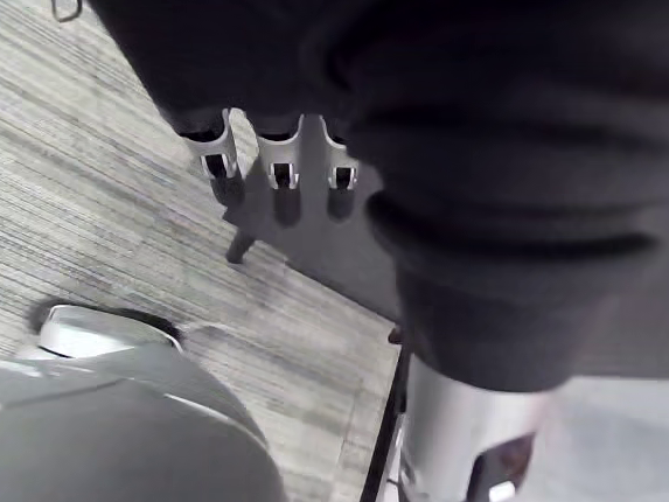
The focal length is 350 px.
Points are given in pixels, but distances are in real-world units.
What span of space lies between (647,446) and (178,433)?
48.6 cm

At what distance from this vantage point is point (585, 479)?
41.0 centimetres

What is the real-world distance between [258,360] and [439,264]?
651mm

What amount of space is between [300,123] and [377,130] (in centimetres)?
8.1

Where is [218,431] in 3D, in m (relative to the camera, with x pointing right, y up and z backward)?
(-0.055, -0.085, -0.164)

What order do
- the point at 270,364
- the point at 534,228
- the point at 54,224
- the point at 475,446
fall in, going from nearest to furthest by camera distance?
the point at 534,228 < the point at 475,446 < the point at 54,224 < the point at 270,364

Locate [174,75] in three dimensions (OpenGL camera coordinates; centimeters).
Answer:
(-3.5, 3.8, -7.8)

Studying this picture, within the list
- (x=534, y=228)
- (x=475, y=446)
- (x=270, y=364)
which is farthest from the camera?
(x=270, y=364)

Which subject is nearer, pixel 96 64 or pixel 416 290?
pixel 416 290

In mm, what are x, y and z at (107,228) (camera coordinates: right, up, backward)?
(-371, 36, -576)

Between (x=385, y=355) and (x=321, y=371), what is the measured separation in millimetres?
154

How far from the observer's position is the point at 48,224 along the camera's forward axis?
54.5 centimetres

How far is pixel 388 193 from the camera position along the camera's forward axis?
0.069 meters

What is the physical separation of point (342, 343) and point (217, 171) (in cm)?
63.1

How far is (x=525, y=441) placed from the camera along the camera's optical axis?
7.7 centimetres

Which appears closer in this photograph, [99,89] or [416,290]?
[416,290]

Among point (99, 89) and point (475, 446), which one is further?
point (99, 89)

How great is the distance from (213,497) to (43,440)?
2.47 inches

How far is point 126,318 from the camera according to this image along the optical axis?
56.8 cm

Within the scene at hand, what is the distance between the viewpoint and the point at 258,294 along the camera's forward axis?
0.675 meters

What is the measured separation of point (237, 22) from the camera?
6.4 centimetres

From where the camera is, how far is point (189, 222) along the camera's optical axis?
63.3cm

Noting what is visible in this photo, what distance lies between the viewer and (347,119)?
2.84 inches
